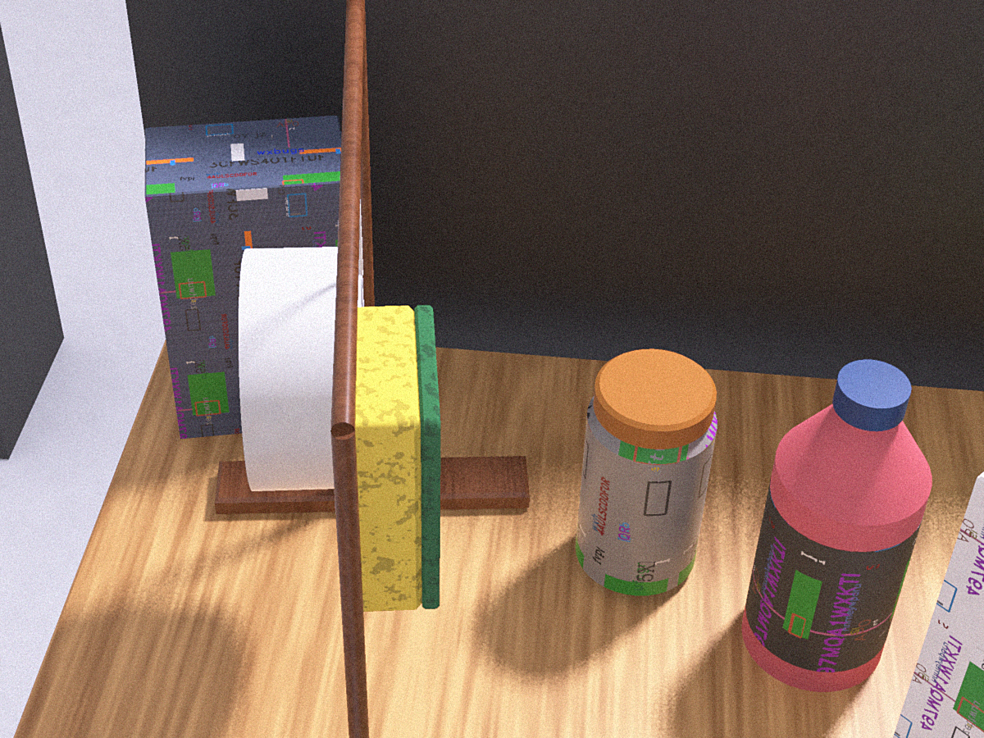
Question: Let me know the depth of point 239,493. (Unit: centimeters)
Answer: 80.8

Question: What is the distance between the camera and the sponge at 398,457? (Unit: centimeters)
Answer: 48.2

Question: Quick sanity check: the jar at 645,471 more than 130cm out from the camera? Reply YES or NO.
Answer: NO

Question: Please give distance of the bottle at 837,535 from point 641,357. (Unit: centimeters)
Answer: 12.6

